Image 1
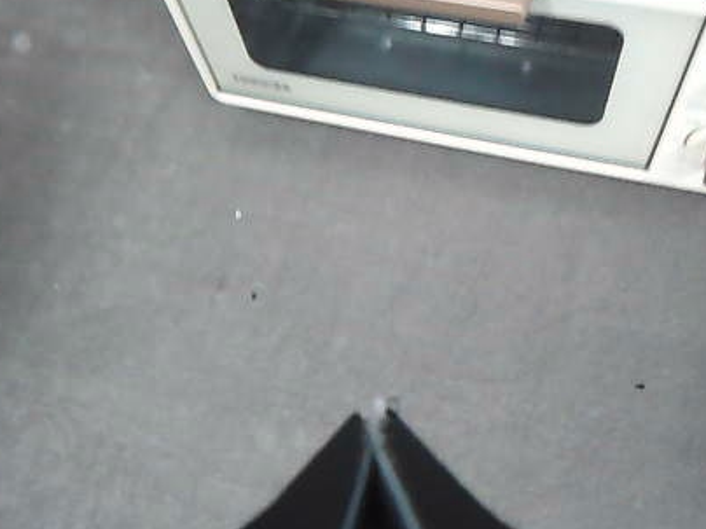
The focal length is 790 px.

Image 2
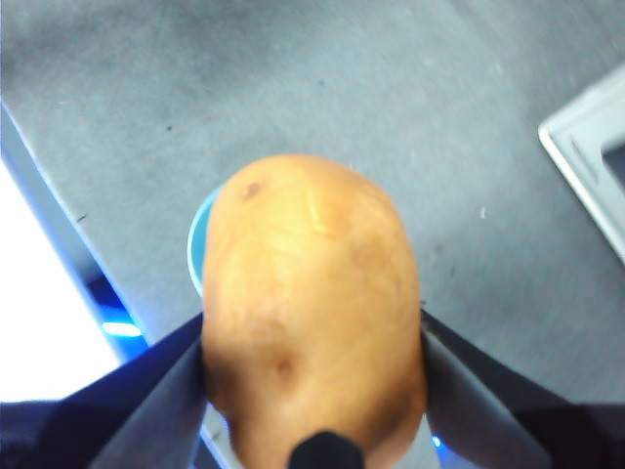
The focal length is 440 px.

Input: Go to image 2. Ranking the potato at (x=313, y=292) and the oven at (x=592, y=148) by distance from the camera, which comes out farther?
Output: The oven
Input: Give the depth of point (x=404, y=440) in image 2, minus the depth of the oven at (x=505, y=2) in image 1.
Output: -25.5 cm
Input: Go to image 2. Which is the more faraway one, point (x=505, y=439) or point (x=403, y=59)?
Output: Point (x=403, y=59)
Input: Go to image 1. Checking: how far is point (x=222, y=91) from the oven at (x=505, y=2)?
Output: About 24.6 cm
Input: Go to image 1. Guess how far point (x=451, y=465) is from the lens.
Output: About 46.0 cm
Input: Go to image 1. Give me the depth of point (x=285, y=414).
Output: About 48.2 cm
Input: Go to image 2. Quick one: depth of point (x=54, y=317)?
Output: About 37.2 cm
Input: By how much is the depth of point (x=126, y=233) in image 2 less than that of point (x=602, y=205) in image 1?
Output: 13.6 cm
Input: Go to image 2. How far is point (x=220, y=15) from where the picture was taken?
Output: About 41.5 cm
